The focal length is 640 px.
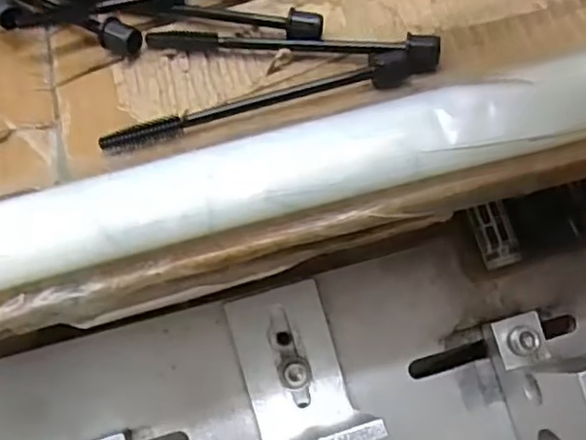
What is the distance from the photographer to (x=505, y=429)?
259 millimetres

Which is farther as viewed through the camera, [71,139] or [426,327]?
[426,327]

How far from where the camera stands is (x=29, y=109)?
21.6cm

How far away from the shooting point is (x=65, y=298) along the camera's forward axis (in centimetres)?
18.5

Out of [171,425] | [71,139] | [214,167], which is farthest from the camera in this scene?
[171,425]

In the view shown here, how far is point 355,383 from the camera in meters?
0.26

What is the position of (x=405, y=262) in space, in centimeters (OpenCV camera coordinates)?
(4.7, 1.8, 27.0)

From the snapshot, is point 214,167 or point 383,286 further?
point 383,286

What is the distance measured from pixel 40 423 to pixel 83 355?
0.03 meters

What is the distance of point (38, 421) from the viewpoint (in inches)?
9.77

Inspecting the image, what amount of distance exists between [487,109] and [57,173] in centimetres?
13.3

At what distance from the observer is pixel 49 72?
224 mm

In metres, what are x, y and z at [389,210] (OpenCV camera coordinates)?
(0.029, -0.003, 0.193)

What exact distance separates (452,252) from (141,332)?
5.20 inches

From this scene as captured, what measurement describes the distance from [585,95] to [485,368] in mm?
122

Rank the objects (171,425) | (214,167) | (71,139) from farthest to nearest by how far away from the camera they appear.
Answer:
(171,425) → (71,139) → (214,167)

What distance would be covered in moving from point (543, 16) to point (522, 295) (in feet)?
0.38

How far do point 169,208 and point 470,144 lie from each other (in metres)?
0.09

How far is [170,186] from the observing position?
0.18m

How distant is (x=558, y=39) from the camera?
0.713 ft

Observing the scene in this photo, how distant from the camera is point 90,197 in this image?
0.593ft

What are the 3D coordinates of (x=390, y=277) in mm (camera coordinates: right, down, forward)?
(41, 24, 269)

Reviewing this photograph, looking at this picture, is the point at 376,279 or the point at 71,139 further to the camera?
the point at 376,279
